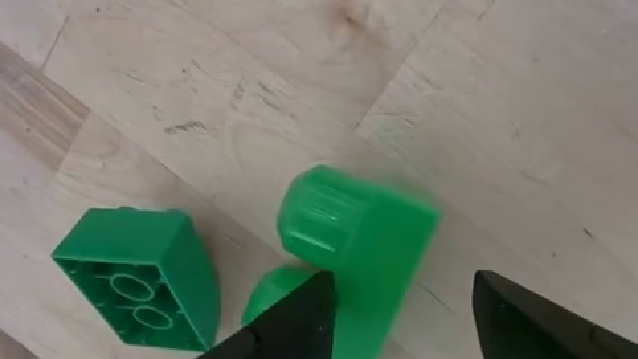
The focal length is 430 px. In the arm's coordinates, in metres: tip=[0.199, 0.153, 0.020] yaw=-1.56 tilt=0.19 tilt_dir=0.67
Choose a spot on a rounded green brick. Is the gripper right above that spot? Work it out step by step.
Rounded green brick: at (352, 272)
Where the gripper would land: (402, 283)
Gap right in the image ~ -0.013 m
Gap up in the image ~ 0.003 m
Image right, in the arm's axes = (cos(yaw), sin(yaw)) = (cos(-1.56), sin(-1.56)) = (0.011, -1.000)
Image up, in the arm's axes = (-sin(yaw), cos(yaw)) = (1.000, 0.011)
Move = gap right * image right + gap up * image up = -0.013 * (0.011, -1.000) + 0.003 * (1.000, 0.011) = (0.003, 0.013) m
Target = tip + move = (0.199, 0.153) + (0.003, 0.013) = (0.202, 0.166) m
Length of the move = sqrt(0.003**2 + 0.013**2) = 0.013 m
Lined up (within 0.02 m)? 0.013 < 0.02, so yes
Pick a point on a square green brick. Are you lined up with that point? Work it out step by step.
Square green brick: at (140, 272)
Where the gripper would land: (402, 283)
Gap right in the image ~ -0.074 m
Gap up in the image ~ 0.000 m
Image right, in the arm's axes = (cos(yaw), sin(yaw)) = (cos(-1.56), sin(-1.56)) = (0.011, -1.000)
Image up, in the arm's axes = (-sin(yaw), cos(yaw)) = (1.000, 0.011)
Move = gap right * image right + gap up * image up = -0.074 * (0.011, -1.000) + 0.000 * (1.000, 0.011) = (-0.001, 0.074) m
Target = tip + move = (0.199, 0.153) + (-0.001, 0.074) = (0.198, 0.227) m
Length of the move = sqrt((-0.001)**2 + 0.074**2) = 0.074 m
Lined up (within 0.02 m)? 0.074 >= 0.02, so no
